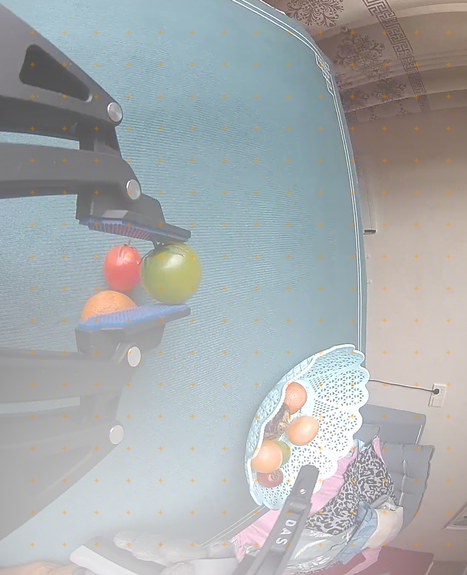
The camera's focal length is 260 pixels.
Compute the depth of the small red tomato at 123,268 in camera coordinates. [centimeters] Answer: 14.5cm
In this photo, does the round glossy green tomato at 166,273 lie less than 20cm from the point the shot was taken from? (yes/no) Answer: yes
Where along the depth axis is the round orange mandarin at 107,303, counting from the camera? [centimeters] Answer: 13.5cm
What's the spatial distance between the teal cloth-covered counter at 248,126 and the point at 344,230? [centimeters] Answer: 23.1cm
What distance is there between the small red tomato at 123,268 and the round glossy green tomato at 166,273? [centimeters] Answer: 5.0cm
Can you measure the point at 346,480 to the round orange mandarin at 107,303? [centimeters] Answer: 152.0cm
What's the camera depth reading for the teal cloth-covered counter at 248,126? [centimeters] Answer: 22.3cm
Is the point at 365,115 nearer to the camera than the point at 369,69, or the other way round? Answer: the point at 369,69
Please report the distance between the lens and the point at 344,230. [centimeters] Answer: 37.3cm
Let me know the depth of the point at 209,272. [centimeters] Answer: 21.3cm
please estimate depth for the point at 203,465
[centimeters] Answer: 21.8cm
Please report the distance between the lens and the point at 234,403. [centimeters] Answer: 24.2cm
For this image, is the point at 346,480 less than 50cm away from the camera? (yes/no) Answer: no
